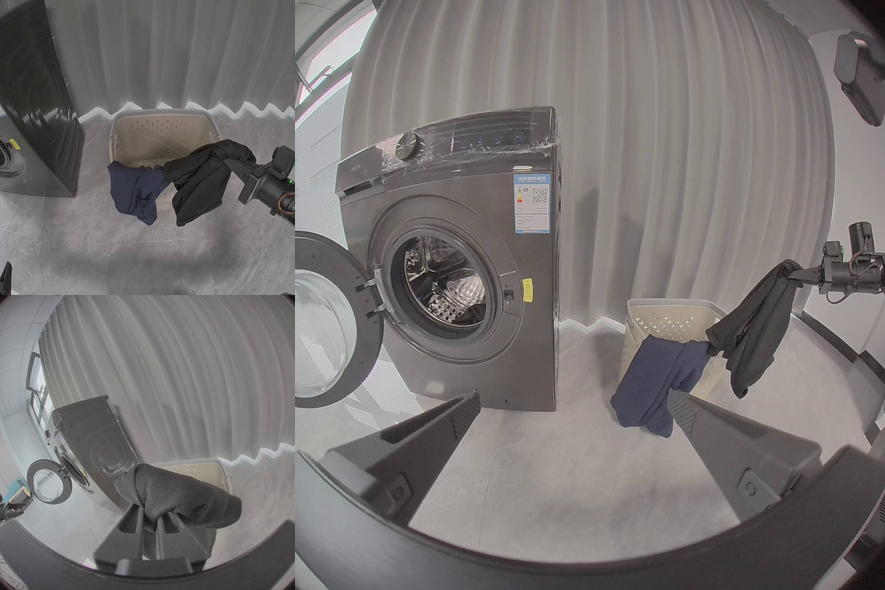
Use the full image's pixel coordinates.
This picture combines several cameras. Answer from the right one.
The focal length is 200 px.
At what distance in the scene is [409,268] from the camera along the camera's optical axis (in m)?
0.560

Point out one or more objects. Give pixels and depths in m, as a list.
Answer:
- drum (442, 289): 0.690 m

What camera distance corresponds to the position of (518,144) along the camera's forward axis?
10.85 inches

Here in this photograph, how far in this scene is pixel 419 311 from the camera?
0.467 metres

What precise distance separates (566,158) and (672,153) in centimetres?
50.5

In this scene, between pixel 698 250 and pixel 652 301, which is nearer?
pixel 652 301

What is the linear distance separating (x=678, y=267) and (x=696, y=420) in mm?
1055

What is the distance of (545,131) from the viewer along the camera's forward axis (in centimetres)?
27.5

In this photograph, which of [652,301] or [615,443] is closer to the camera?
[615,443]

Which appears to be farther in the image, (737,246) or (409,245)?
(737,246)

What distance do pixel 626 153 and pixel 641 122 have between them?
0.162m

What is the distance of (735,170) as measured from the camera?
0.824 m

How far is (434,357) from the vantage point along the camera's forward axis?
0.475m

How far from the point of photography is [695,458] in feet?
1.624

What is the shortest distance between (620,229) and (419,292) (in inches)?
36.37

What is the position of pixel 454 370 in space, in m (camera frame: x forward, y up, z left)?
(0.500, -0.233, 0.408)

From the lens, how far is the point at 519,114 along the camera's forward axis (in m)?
0.259

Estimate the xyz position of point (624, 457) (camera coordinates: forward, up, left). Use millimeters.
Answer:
(508, -500, -117)
